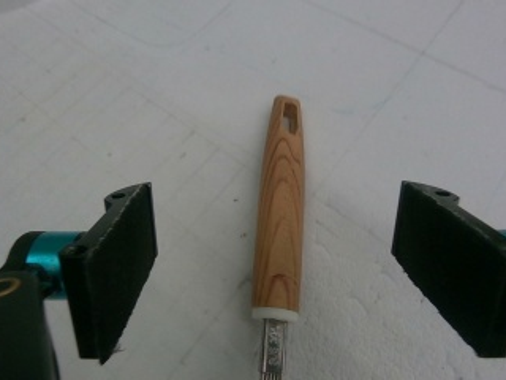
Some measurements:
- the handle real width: 0.8 inches
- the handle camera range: 6.0 inches
